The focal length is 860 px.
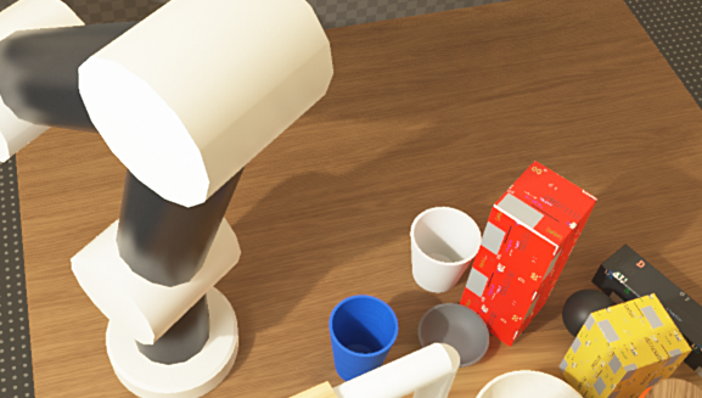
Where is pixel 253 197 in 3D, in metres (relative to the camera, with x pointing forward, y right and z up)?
(1.080, -0.123, 0.002)

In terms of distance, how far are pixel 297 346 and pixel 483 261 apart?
0.753 ft

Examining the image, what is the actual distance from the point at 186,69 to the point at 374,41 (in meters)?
0.817

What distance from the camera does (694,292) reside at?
1041mm

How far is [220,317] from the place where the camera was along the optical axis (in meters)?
0.936

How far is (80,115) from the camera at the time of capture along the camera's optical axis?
0.607 m

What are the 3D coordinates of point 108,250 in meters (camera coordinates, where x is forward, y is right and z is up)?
(0.751, -0.215, -0.045)

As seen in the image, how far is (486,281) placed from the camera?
928mm

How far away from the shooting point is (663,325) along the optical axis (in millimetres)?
867

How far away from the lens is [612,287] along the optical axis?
3.324ft

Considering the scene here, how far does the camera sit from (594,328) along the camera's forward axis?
2.859 feet

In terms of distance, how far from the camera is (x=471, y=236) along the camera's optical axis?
98.9 cm

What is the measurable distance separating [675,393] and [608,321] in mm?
98

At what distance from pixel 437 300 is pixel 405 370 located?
485 mm

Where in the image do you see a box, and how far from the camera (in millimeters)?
(695, 324), 968 millimeters

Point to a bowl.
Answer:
(455, 331)

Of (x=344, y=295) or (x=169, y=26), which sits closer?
(x=169, y=26)
